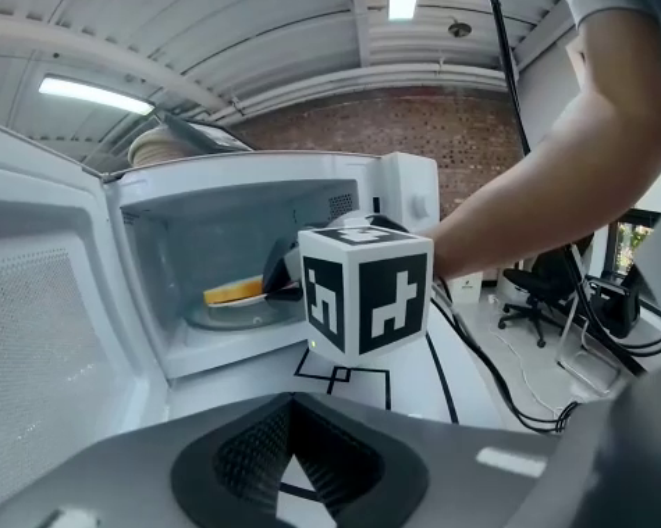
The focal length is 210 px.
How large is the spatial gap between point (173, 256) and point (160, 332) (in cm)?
24.1

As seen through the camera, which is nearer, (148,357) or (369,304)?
(369,304)

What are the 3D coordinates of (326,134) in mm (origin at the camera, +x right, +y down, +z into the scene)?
(-11, -1640, 2499)

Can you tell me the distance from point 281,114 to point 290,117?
0.407 feet

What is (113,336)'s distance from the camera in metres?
0.11

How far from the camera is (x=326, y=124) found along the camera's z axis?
2.47 metres

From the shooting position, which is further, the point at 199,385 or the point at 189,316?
the point at 189,316

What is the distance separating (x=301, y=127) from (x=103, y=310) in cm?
299.4

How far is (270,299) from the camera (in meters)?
0.25

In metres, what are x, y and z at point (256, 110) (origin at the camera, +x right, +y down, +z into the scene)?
(-0.839, -1.965, 2.281)

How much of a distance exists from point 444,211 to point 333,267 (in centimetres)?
290.2

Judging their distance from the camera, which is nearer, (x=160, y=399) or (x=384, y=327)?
(x=384, y=327)

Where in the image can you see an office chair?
(542, 289)

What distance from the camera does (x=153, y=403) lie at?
0.416 ft

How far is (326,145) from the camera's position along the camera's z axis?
8.290 ft

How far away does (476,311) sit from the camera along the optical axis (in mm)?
2284

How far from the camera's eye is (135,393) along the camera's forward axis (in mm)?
112

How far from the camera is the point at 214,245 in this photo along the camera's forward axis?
0.42 metres

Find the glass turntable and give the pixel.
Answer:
(219, 320)
